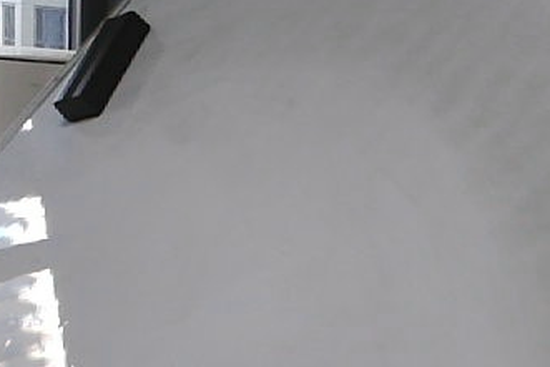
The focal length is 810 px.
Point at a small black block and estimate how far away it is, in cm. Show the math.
Pixel: (103, 65)
Endpoints: (68, 119), (131, 12)
Apparent span = sqrt((131 - 68)**2 + (119 - 12)**2) = 124 px
Physical span ~ 12.1 cm
Depth = focal length * physical span / apparent span = 810 * 12.1 / 124 = 79.0 cm
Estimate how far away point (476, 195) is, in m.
0.42
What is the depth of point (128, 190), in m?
0.65
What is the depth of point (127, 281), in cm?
58.2
